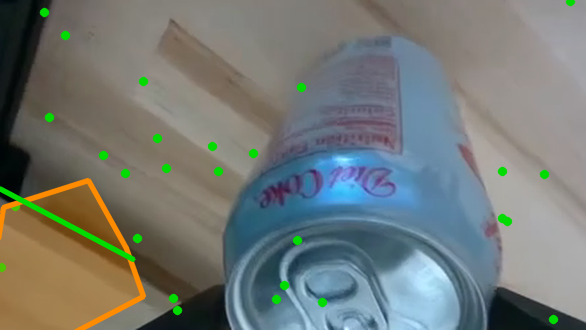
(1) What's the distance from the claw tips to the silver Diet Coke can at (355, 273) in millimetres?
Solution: 19 millimeters
